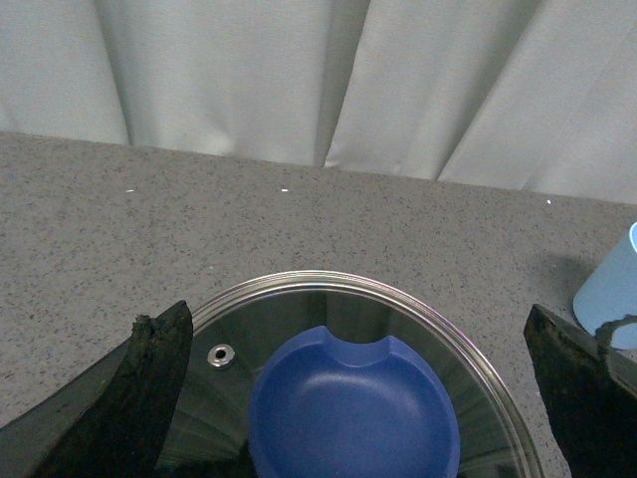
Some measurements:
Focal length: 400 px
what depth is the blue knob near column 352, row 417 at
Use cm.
11.0
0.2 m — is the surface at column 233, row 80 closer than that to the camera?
No
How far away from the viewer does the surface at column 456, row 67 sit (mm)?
347
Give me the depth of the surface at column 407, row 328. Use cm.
18.5
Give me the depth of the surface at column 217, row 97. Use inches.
14.1
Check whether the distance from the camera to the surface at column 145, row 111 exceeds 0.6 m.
No
